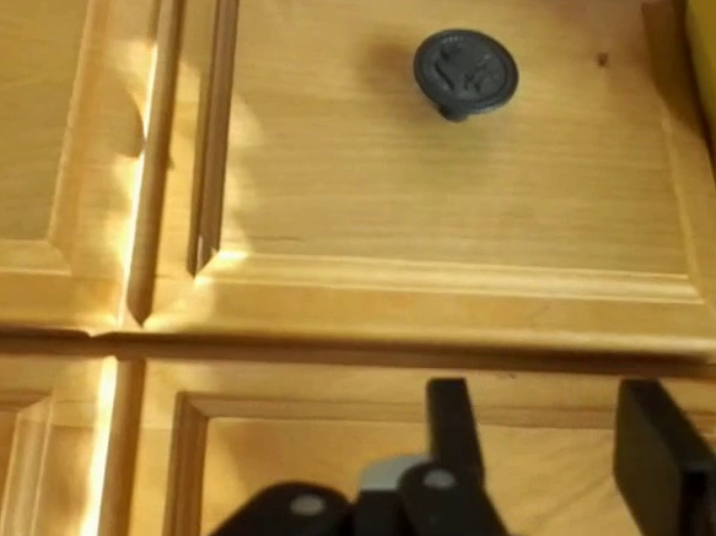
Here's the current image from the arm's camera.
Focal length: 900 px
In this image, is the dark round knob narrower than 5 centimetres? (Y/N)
Y
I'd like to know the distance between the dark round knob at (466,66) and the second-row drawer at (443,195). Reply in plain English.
They're about 3.8 centimetres apart.
